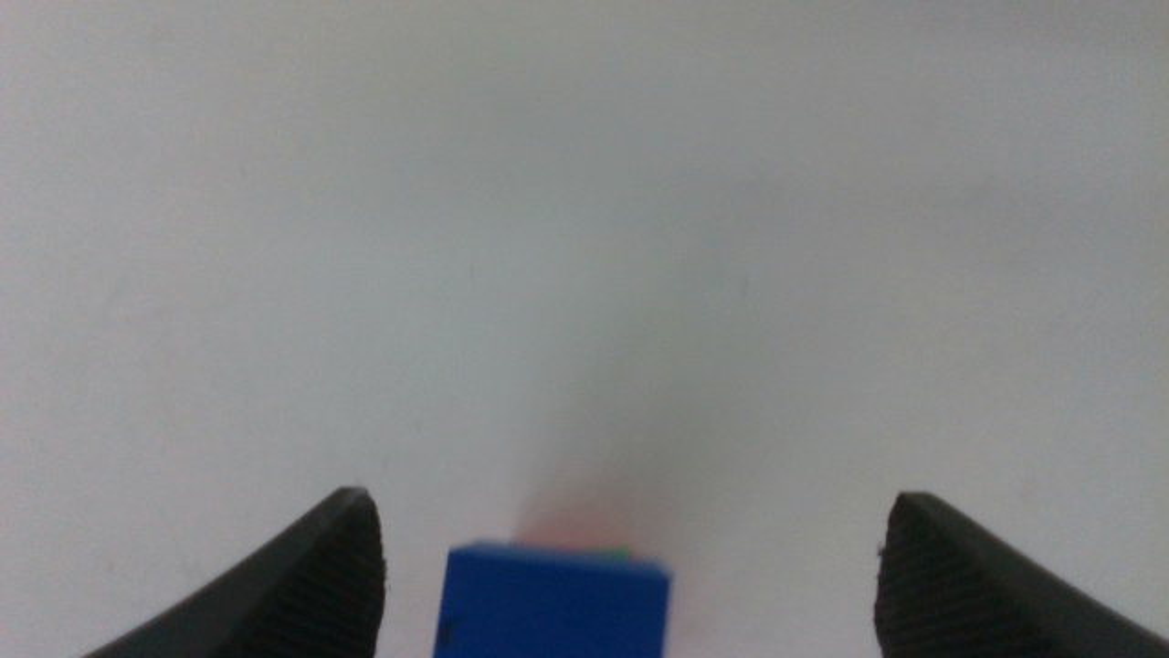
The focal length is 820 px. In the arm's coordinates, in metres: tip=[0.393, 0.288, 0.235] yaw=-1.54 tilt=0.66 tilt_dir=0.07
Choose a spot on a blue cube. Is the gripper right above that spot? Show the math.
Blue cube: pixel (554, 598)
Going straight down, the gripper lands at: (617, 574)
Error right in the picture ≈ -0.016 m
Error up in the picture ≈ -0.006 m
Picture right, in the arm's axes = (cos(yaw), sin(yaw)) = (cos(-1.54), sin(-1.54)) = (0.031, -1.000)
Picture up, in the arm's axes = (-sin(yaw), cos(yaw)) = (1.000, 0.031)
Move = error right × picture right + error up × picture up = -0.016 × (0.031, -1.000) + (-0.006) × (1.000, 0.031) = (-0.006, 0.016) m
Goal = tip + move = (0.393, 0.288) + (-0.006, 0.016) = (0.387, 0.304) m
Length of the move = √((-0.006)² + 0.016²) = 0.017 m
Lined up (within 0.02 m)? 0.017 < 0.02, so yes
